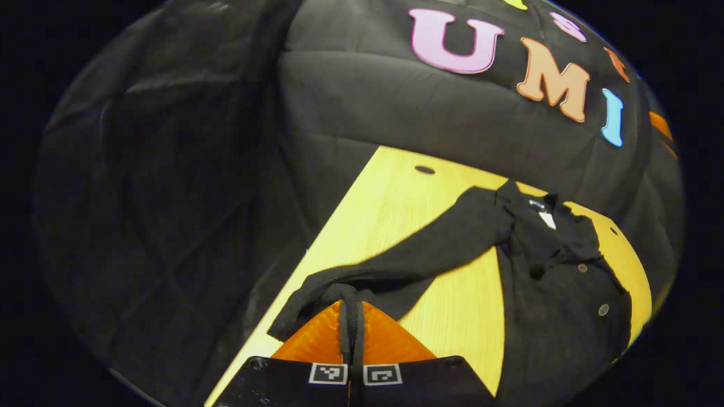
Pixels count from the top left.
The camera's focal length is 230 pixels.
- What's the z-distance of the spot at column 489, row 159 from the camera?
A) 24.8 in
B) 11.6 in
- A
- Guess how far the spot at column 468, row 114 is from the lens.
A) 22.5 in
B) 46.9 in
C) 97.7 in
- A
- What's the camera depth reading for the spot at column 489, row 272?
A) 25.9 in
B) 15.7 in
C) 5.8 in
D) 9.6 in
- D
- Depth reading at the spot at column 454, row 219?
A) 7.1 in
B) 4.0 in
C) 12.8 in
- C
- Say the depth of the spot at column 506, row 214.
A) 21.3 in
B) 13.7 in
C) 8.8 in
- B
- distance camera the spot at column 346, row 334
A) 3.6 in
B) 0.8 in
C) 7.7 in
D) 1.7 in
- A
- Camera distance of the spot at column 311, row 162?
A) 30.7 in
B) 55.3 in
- A
